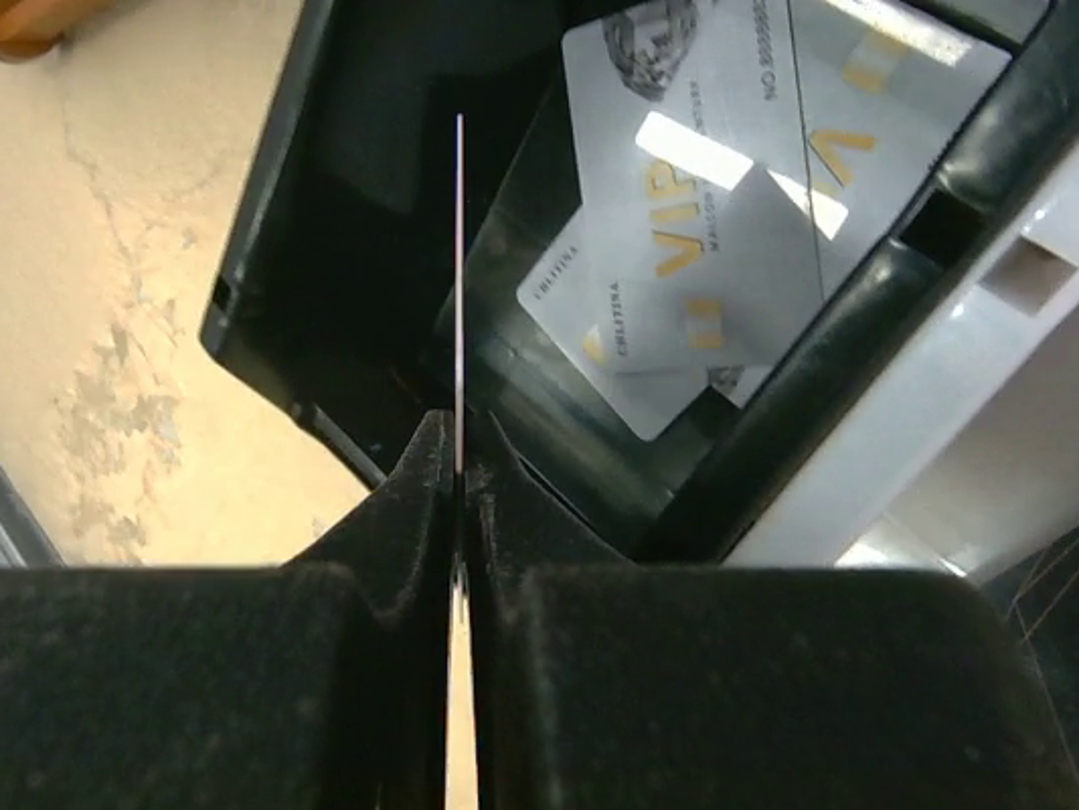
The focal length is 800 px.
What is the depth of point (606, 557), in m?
0.081
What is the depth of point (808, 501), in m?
0.105
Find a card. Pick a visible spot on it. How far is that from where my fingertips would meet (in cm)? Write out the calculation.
Where the fingertips would meet: at (460, 427), depth ≈ 15.0 cm
Card: at (681, 84), depth ≈ 18.0 cm
Ahead = object depth - fingertip depth = 18.0 - 15.0 = 3.0 cm
Right of the fingertips ≈ 5.0 cm
Down from the fingertips ≈ -7.5 cm
Distance = √(ahead² + right² + down²) = √(3.0² + 5.0² + (-7.5)²) = 9.5 cm
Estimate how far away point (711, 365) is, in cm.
18.5
